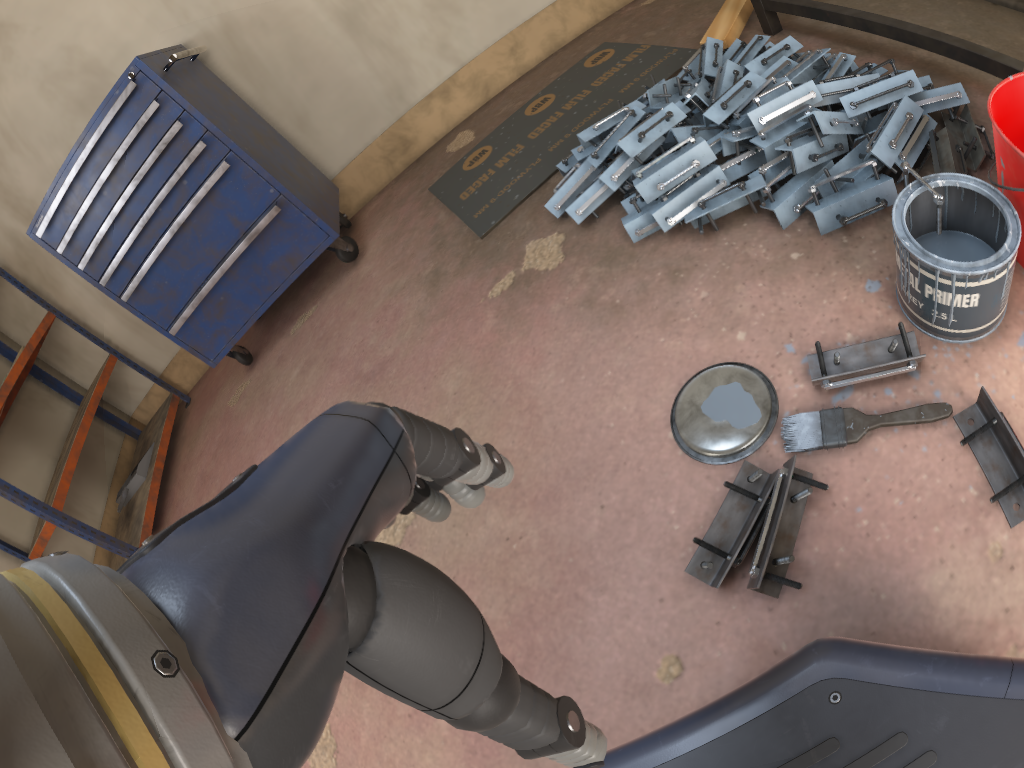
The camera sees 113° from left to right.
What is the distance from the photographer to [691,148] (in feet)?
2.574

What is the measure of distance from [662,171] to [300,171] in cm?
126.3

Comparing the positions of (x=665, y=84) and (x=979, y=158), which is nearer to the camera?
(x=979, y=158)

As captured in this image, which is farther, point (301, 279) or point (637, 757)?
point (301, 279)

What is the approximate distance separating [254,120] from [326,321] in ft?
2.504

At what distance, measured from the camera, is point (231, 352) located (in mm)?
1719

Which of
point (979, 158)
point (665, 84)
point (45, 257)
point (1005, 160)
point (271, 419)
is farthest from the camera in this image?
point (45, 257)

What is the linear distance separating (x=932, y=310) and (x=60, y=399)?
2.907 metres

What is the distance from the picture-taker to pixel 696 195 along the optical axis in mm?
813

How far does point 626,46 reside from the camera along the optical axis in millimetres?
1377

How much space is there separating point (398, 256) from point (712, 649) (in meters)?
1.287

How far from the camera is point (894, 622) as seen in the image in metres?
0.394

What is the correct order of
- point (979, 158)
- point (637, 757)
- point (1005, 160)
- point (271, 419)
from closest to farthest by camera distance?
point (637, 757) → point (1005, 160) → point (979, 158) → point (271, 419)

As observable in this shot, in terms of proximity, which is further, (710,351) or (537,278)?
(537,278)

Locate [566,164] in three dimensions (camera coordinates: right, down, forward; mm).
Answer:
(122, -492, 1093)

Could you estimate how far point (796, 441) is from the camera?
553 millimetres

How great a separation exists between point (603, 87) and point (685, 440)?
1121mm

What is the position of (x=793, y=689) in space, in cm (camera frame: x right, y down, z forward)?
(17.2, 18.7, 24.8)

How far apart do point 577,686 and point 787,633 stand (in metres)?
0.259

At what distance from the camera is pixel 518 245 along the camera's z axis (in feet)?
3.668

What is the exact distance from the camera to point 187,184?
1.224m

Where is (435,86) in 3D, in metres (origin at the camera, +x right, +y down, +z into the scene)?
(-0.281, -1.093, 1.686)

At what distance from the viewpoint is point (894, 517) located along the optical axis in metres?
0.448
